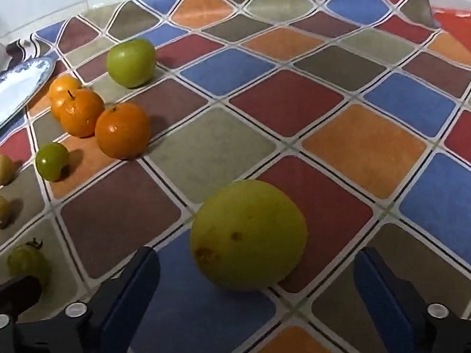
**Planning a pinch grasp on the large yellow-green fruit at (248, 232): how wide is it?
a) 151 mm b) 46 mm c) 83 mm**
b)

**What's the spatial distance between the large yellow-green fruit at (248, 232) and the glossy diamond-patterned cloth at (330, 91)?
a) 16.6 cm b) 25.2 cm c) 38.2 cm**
a)

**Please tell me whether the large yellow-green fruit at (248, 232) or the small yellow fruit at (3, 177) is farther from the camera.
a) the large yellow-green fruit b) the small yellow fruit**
b)

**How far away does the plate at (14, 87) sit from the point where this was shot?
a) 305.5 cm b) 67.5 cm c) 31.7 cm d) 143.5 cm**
c)

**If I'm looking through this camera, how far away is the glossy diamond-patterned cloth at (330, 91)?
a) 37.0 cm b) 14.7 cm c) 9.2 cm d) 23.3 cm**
d)

